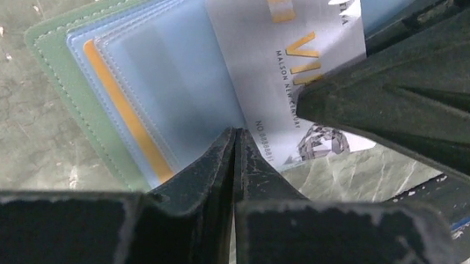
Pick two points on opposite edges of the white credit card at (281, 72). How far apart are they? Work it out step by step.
Physical size ≈ 5.6 cm
Endpoints: (233, 85), (365, 50)
Size in the image = √((365 − 233)² + (85 − 50)²) = 137 px
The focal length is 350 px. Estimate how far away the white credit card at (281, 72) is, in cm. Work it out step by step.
Distance from the camera = focal length × physical size ÷ size in the image = 350 × 5.6 ÷ 137 = 14.3 cm
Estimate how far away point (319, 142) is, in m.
0.16
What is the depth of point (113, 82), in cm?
13.3
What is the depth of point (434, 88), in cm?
11.3
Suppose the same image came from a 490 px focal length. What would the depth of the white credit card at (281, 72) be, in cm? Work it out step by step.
Distance from the camera = focal length × physical size ÷ size in the image = 490 × 5.6 ÷ 137 = 20.0 cm
